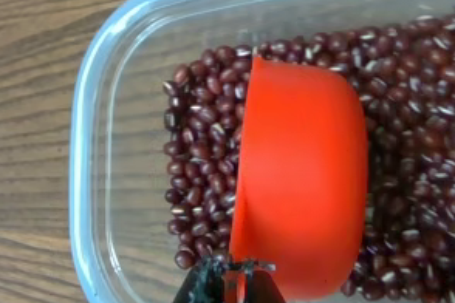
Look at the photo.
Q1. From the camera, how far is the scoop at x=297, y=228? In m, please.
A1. The scoop at x=297, y=228 sits about 0.120 m away.

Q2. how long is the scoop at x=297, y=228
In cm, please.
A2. Best guess, 6.1 cm.

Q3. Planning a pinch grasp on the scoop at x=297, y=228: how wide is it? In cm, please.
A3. That'd be about 3.2 cm.

